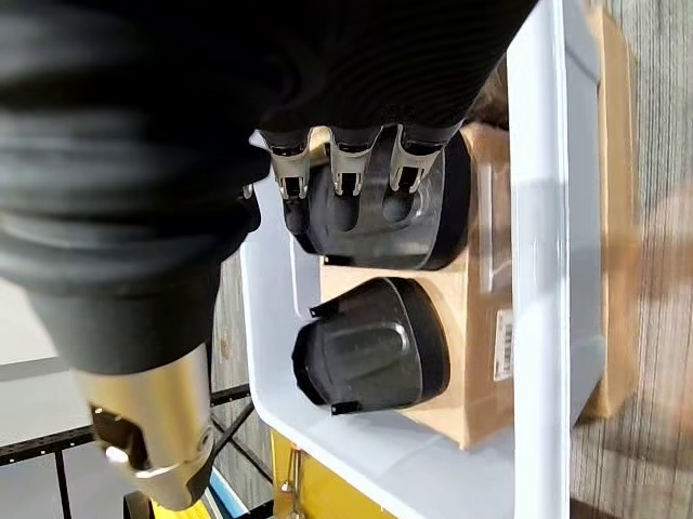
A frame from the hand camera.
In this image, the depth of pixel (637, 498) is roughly 523 mm.
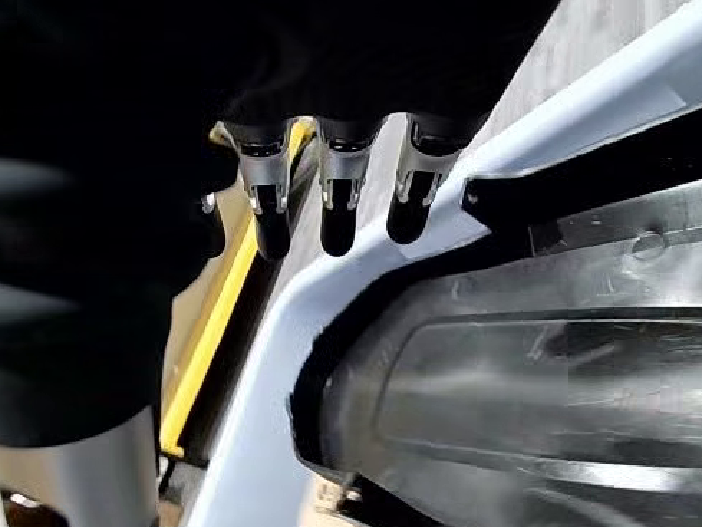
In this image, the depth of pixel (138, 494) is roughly 79 mm.
